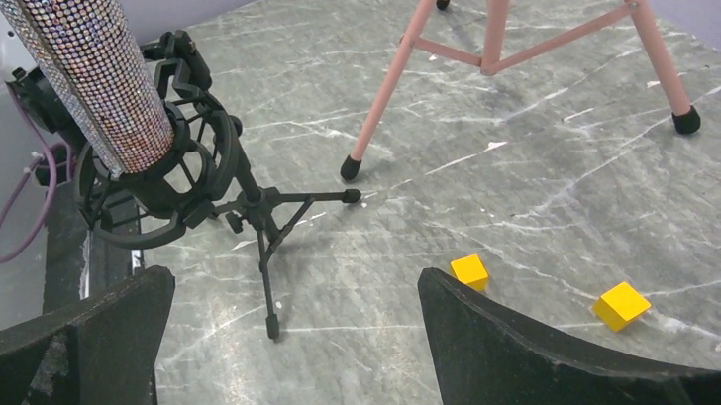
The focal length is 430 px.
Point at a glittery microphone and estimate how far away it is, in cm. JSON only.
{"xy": [68, 22], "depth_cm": 14.4}
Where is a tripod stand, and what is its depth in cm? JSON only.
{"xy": [185, 208], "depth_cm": 22.2}
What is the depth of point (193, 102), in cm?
24.7
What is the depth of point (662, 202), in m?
0.402
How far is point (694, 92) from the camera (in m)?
0.464
